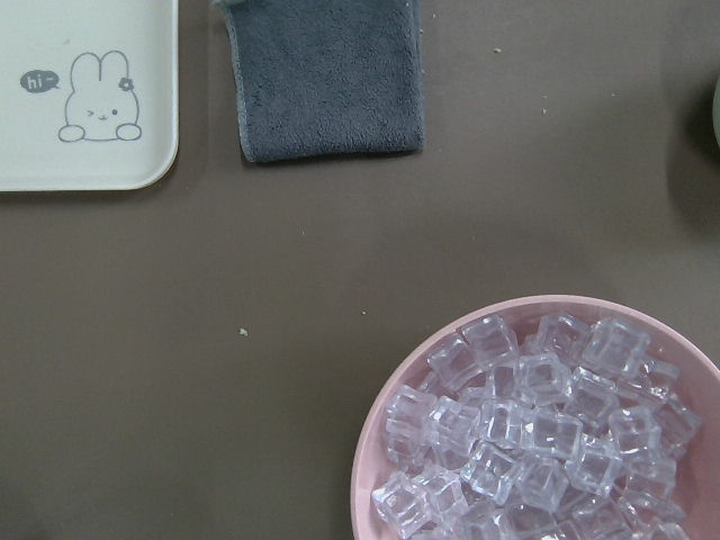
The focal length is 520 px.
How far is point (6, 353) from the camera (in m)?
0.368
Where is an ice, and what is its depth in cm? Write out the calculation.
Position in the image: (401, 503)
Edges: (385, 520), (421, 488)
Size in pixels = √((421 − 385)² + (520 − 488)²) = 48 px
Real size ≈ 2.6 cm
Depth = focal length × real size / size in pixels = 520 × 2.6 / 48 = 28.2 cm
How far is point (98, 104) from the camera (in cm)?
36.5
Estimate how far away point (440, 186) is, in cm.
35.3
